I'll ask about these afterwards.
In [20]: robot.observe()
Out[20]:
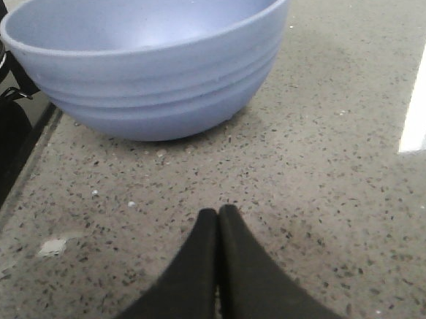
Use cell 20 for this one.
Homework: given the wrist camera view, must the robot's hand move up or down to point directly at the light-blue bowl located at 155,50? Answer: Up.
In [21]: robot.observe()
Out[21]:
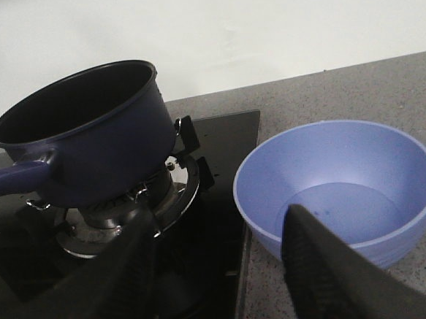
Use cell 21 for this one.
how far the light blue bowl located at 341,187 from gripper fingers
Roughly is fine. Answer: 9 inches.
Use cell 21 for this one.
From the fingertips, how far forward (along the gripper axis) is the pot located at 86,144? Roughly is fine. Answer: 7 inches.
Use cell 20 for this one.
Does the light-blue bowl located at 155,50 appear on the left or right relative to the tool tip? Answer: Left.
